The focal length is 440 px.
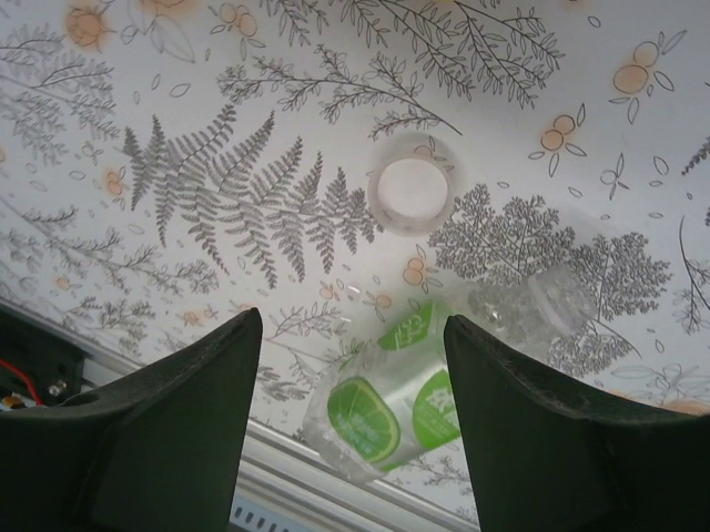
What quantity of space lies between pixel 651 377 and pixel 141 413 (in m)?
0.263

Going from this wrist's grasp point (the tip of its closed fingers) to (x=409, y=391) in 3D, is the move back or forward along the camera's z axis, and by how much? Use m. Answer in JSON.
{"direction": "forward", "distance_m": 0.057}

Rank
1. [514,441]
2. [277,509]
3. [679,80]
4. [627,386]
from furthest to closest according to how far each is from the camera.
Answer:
1. [277,509]
2. [627,386]
3. [679,80]
4. [514,441]

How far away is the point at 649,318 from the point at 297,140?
0.204 metres

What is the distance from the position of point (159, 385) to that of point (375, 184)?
0.158 m

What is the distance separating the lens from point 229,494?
113 millimetres

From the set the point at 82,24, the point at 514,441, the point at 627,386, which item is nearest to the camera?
the point at 514,441

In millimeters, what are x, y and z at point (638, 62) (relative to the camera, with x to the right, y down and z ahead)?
(116, -83, 178)

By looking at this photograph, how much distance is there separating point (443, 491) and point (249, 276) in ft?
0.678

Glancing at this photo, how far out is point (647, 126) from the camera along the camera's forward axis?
0.187 m

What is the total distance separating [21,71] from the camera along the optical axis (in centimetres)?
23.7

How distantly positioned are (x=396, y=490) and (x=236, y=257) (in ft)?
0.683

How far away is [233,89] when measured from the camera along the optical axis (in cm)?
21.8

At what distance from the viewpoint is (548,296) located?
22.8 centimetres

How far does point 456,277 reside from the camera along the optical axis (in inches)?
9.33

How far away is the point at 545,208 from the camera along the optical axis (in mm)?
211

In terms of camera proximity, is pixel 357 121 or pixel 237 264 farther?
pixel 237 264

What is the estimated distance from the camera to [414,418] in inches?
8.32

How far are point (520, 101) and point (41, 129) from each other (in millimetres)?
262

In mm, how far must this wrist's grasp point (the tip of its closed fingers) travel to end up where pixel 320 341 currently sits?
132

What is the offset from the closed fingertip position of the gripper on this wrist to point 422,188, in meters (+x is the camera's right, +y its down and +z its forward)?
(0.034, -0.056, 0.066)

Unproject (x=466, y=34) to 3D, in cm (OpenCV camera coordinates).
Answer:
(4.7, -9.9, 18.7)

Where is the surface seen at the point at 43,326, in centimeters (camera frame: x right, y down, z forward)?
(-23.5, 4.7, 32.4)

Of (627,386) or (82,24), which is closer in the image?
(82,24)

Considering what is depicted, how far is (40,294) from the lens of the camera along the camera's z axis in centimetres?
31.0

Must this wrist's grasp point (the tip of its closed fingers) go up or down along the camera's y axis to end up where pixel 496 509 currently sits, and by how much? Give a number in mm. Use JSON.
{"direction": "down", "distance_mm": 34}

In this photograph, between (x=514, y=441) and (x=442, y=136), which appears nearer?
(x=514, y=441)
